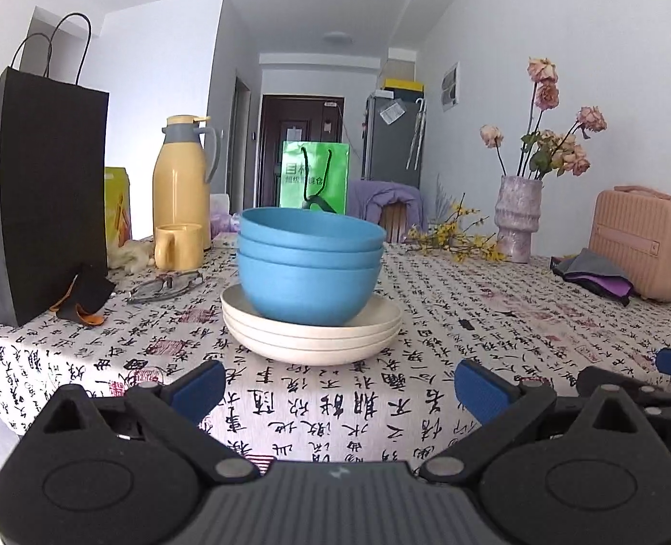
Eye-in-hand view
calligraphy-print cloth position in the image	[439, 339]
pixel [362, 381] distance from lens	12.6 inches
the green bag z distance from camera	35.4 inches
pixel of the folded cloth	[592, 272]
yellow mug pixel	[177, 246]
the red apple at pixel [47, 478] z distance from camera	No red apple in view
